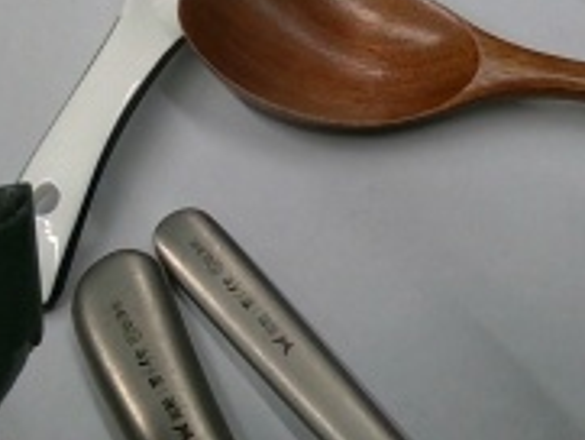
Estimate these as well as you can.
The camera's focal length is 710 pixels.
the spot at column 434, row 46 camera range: 15 cm.
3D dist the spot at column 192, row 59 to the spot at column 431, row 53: 6 cm.
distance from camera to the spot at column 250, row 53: 15 cm.
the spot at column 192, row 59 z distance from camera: 16 cm.
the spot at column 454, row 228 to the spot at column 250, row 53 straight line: 6 cm.
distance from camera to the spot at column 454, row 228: 14 cm.
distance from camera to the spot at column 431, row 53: 15 cm.
